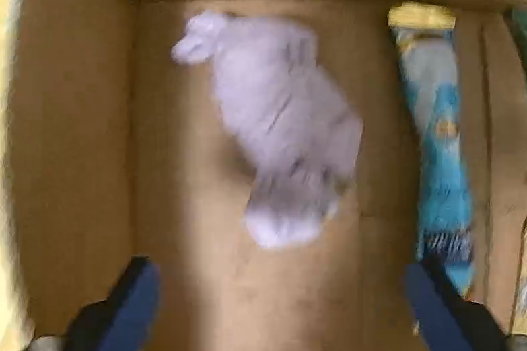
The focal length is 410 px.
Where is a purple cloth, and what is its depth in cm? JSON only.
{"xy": [278, 124], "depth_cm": 16.9}
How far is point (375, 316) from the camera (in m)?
0.217
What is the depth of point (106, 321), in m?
0.080
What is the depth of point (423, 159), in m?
0.204
